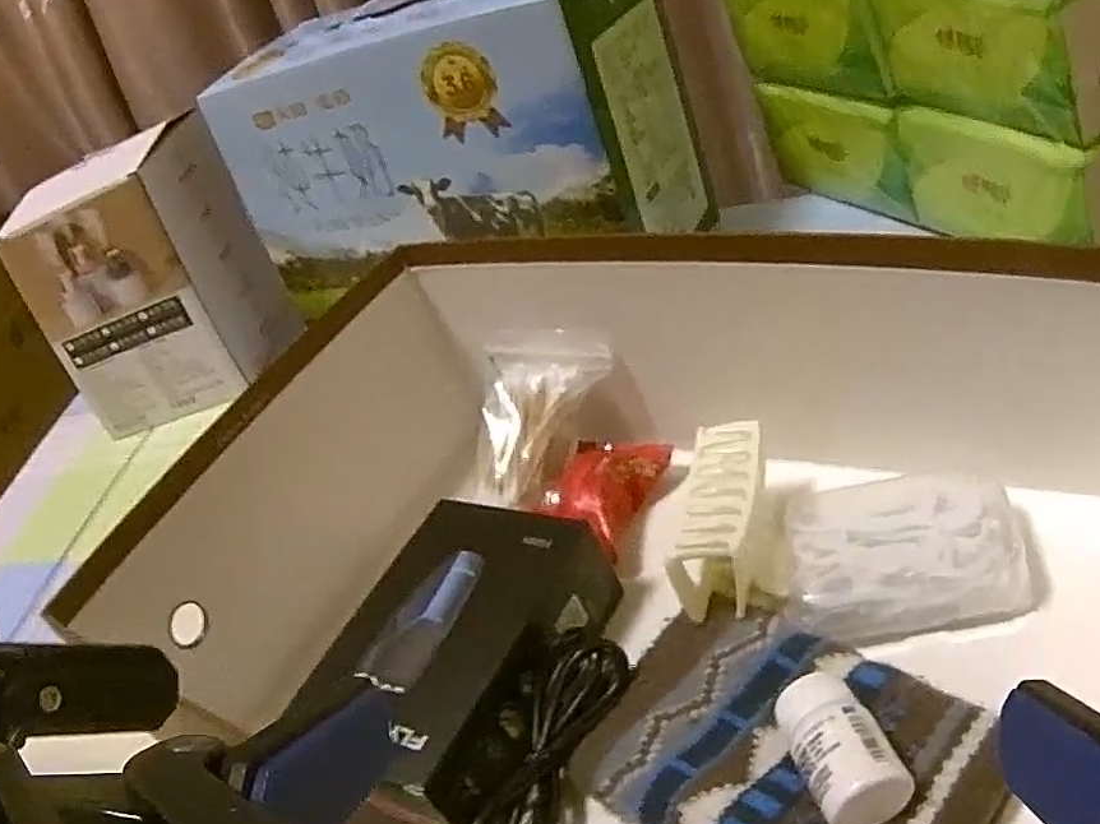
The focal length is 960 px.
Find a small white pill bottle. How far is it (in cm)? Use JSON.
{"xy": [841, 754], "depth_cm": 26.5}
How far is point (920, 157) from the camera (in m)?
0.514
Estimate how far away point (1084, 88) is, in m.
0.396
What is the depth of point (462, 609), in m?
0.348
